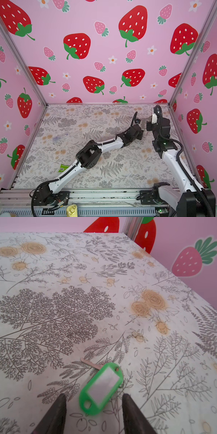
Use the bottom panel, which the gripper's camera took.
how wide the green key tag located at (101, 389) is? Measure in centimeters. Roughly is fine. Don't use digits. two centimetres
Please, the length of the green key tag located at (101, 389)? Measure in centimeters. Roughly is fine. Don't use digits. five centimetres
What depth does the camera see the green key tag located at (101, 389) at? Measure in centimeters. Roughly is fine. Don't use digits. eleven centimetres
